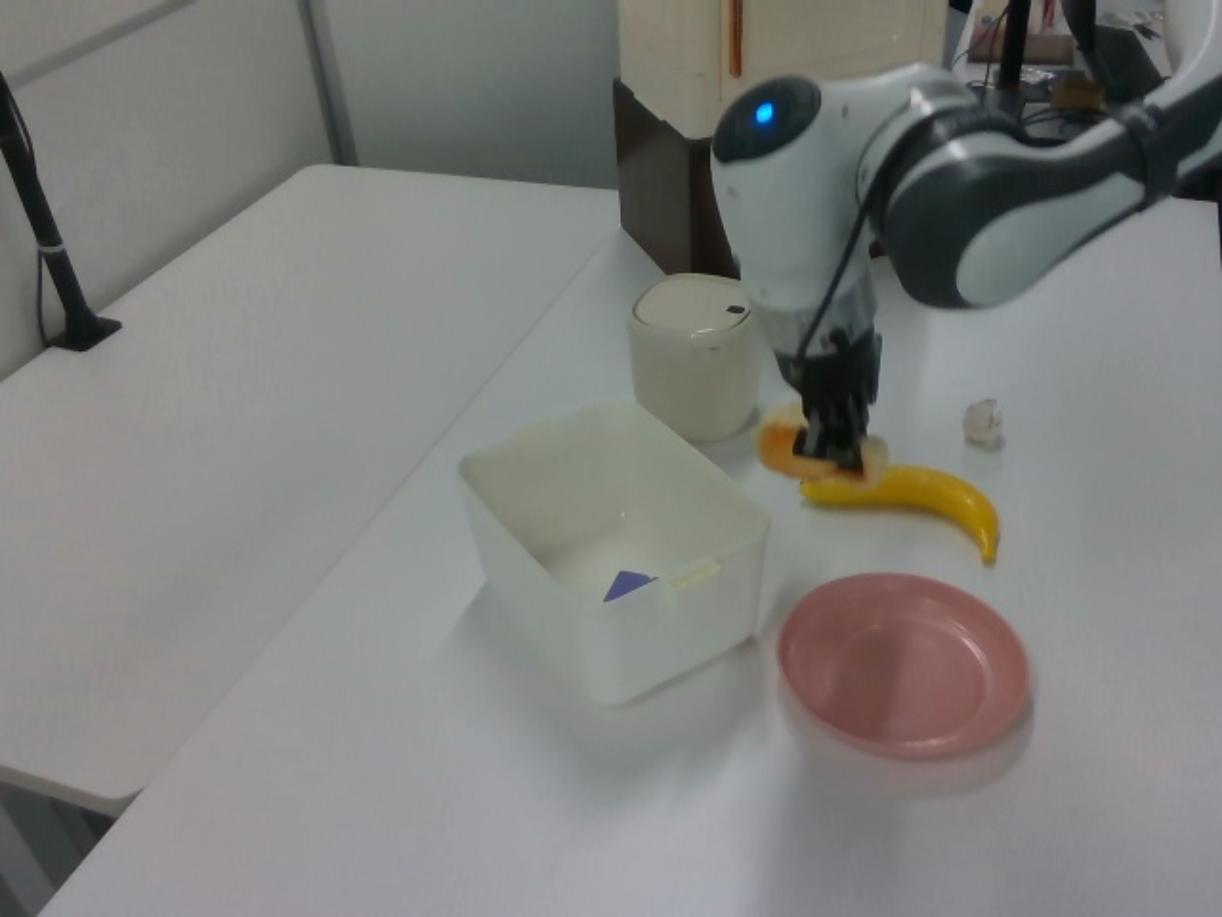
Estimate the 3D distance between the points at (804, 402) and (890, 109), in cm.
23.3
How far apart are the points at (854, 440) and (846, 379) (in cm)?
9.6
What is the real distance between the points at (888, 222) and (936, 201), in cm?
4.2
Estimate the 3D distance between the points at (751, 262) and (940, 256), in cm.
13.4
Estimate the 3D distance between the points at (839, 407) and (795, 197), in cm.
22.1
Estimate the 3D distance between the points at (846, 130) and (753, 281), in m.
0.120
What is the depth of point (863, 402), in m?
0.910
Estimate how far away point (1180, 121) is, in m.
0.660
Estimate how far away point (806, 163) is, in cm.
69.3
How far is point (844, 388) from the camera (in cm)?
84.6
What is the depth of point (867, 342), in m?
0.833
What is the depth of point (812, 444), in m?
0.877
